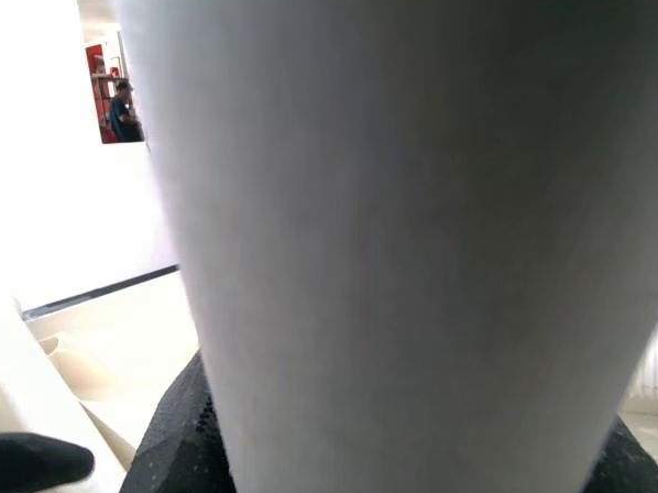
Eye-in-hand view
depth at the leg at pixel <415, 253> = 4.4 cm
sensor-to-spot at <591, 382> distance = 5.3 cm
dist the leg at pixel <415, 253> to the spot at <479, 141> = 1.2 cm
d(the spot at <463, 87>, the spot at <178, 20>) = 2.6 cm
